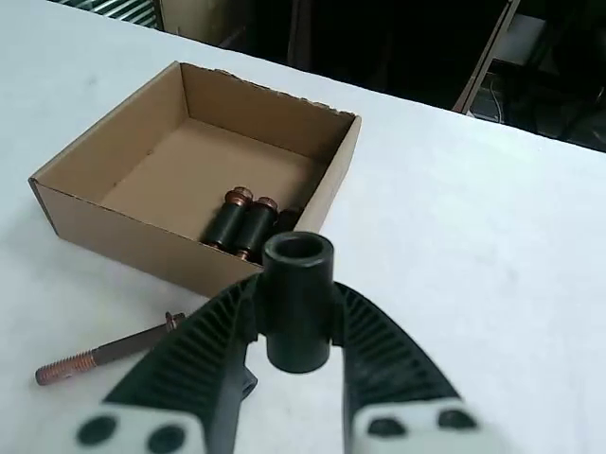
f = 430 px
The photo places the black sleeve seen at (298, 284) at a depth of 4.5in.
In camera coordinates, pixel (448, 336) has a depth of 10.2in.
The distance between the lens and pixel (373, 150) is 14.4in.
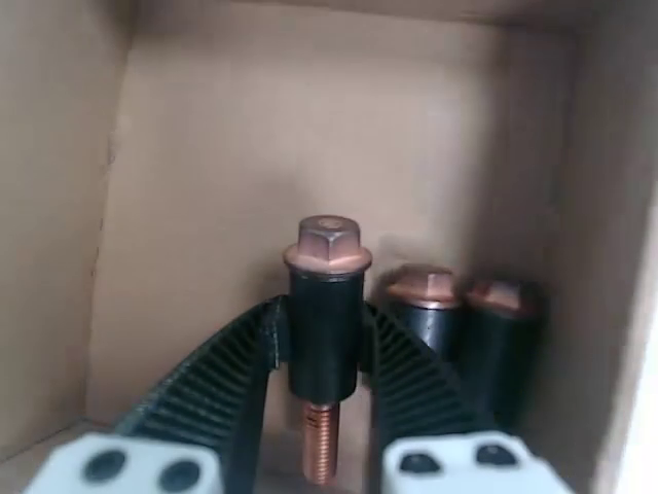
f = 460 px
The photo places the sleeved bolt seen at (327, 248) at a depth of 4.6in.
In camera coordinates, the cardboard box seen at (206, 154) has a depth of 6.3in.
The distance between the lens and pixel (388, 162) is 5.9in.
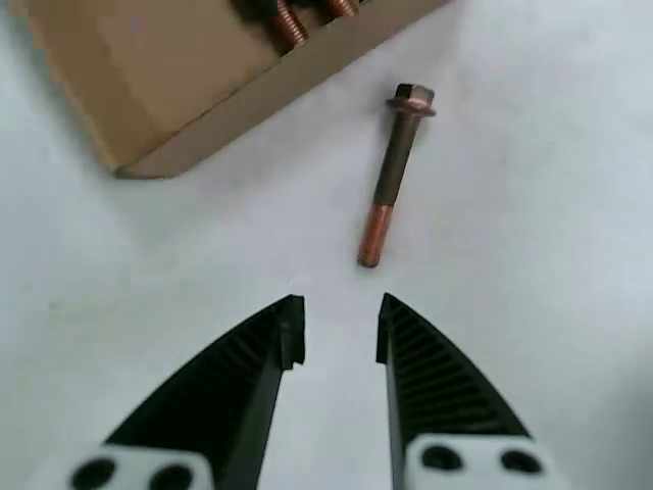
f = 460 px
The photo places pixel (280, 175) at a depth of 8.0in.
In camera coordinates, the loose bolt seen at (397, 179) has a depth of 7.4in.
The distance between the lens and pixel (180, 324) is 8.6in.
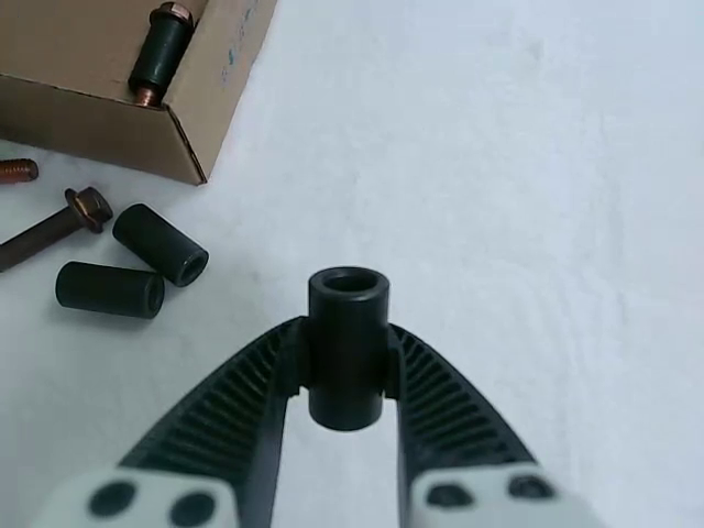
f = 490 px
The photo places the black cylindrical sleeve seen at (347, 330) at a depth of 4.7in.
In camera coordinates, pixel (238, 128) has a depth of 9.0in.
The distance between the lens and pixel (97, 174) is 8.6in.
